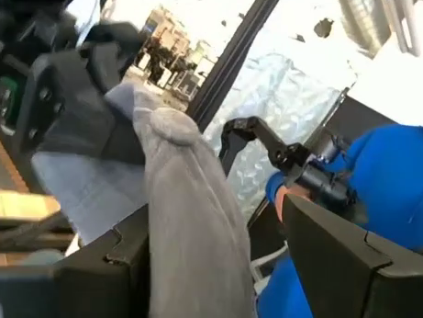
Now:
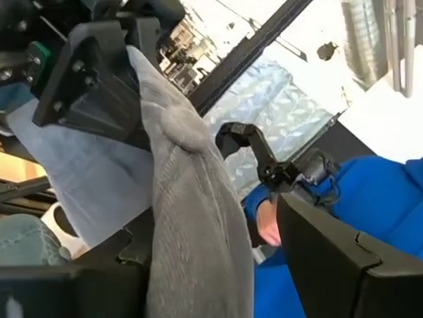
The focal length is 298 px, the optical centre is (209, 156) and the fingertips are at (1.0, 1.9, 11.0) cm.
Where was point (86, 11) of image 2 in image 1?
[47, 46]
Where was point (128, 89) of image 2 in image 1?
[94, 109]
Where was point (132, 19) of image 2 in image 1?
[92, 47]
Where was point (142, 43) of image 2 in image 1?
[104, 68]
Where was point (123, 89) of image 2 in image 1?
[89, 110]
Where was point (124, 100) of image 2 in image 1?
[91, 120]
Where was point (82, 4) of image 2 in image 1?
[41, 40]
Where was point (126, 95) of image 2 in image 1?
[92, 115]
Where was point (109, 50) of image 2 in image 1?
[71, 78]
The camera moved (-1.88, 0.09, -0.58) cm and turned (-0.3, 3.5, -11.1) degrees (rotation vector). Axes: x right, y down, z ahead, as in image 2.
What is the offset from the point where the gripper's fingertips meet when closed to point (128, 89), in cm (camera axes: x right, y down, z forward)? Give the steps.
In image 1: (94, 109)
Lens distortion: small
With the camera's turn undone = (94, 109) rotated by (0.3, -3.5, 11.1) degrees = (84, 83)
Shift in x = 84 - 128 = -44 px
Pixels from centre = 84 - 209 = -125 px
Depth = (focal length * move right - pixels from centre * move ahead) / shift = (298 * (-1.88) - (-125) * (-0.58)) / (-44) = (-560.24 - 72.5) / (-44) = -632.74 / (-44) = 14.4 cm
Right of the camera = (x - centre x) * depth / focal length = (128 - 209) * 14.4 / 298 = -3.9 cm
Down from the camera = (y - centre y) * depth / focal length = (89 - 156) * 14.4 / 298 = -3.2 cm
From the fingertips = (right, down, depth) - fingertips = (-3.9, -3.2, 14.4) - (1.0, 1.9, 11.0) = (-4.9, -5.1, 3.4) cm
Would the fingertips close on that exact spot? no
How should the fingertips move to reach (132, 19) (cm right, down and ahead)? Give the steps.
In image 1: (92, 47)
Lens distortion: small
With the camera's turn undone = (92, 47) rotated by (0.3, -3.5, 11.1) degrees = (95, 20)
Shift in x = 95 - 132 = -37 px
Pixels from centre = 95 - 209 = -114 px
Depth = (focal length * move right - pixels from centre * move ahead) / shift = (298 * (-1.88) - (-114) * (-0.58)) / (-37) = (-560.24 - 66.12) / (-37) = -626.36 / (-37) = 16.9 cm
Right of the camera = (x - centre x) * depth / focal length = (132 - 209) * 16.9 / 298 = -4.4 cm
Down from the camera = (y - centre y) * depth / focal length = (19 - 156) * 16.9 / 298 = -7.8 cm
From the fingertips = (right, down, depth) - fingertips = (-4.4, -7.8, 16.9) - (1.0, 1.9, 11.0) = (-5.4, -9.7, 5.9) cm
Would the fingertips close on that exact spot? no
